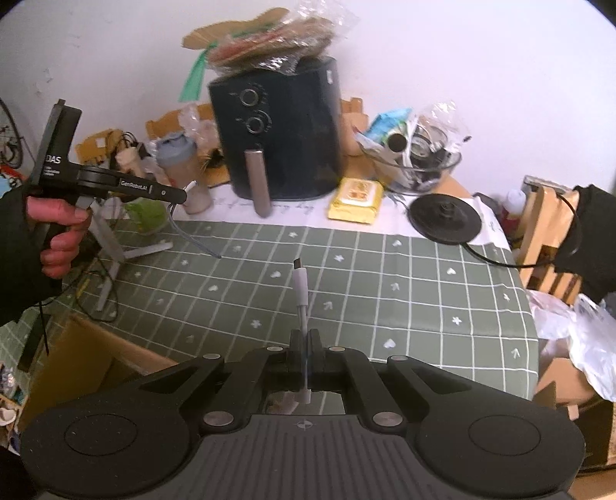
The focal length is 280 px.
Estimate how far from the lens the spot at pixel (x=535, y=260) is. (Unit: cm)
Approx. 41.3 cm
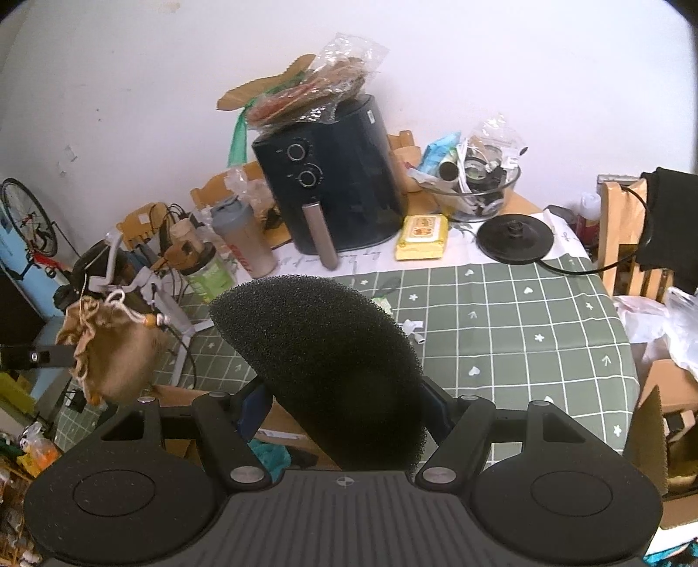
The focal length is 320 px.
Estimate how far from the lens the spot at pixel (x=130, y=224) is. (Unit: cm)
Approx. 132.0 cm
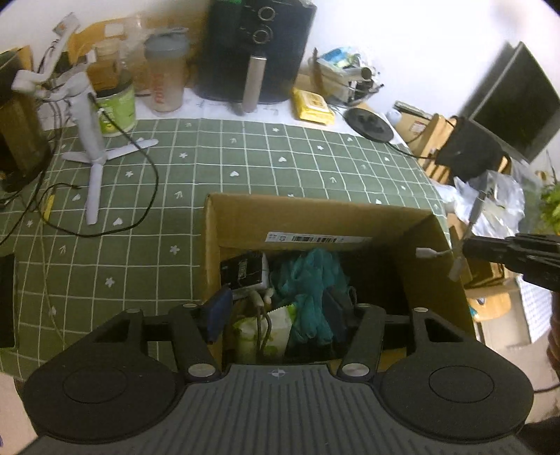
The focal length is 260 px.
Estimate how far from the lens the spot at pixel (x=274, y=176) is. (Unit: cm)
Approx. 46.8 cm
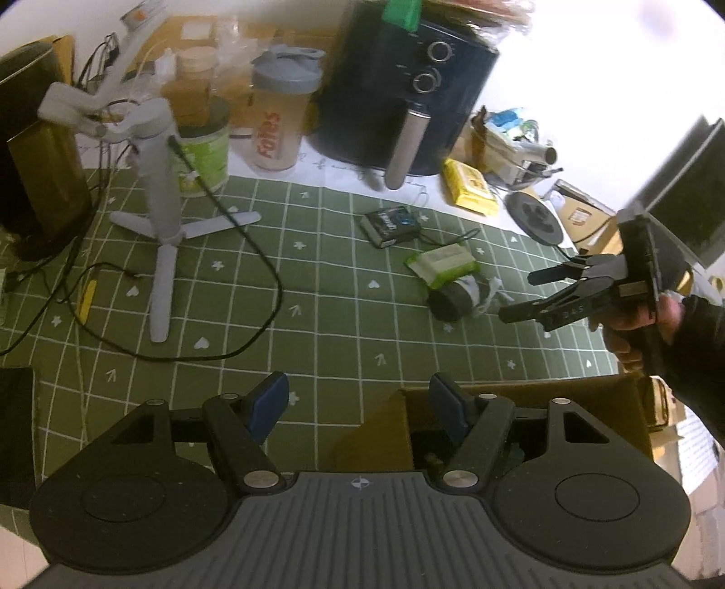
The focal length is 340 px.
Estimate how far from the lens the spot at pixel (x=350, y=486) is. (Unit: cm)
Approx. 6.0 cm
